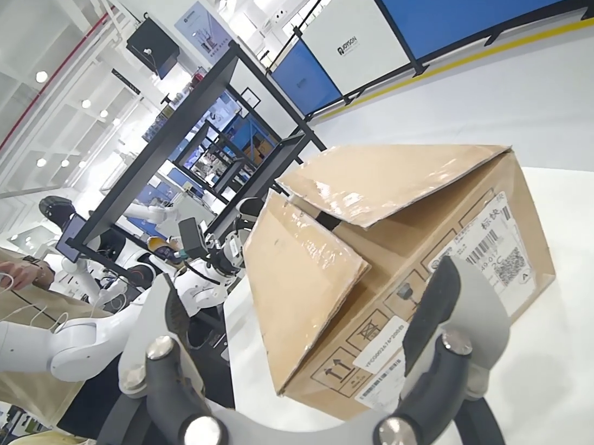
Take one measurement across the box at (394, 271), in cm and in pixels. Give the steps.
Actual size ≈ 27.1 cm
Edge pixels: (255, 305), (544, 236)
Apparent size = √((544 − 255)² + (305 − 236)²) = 297 px
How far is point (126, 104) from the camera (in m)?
4.292
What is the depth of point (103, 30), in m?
3.370
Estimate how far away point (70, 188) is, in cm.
440.8
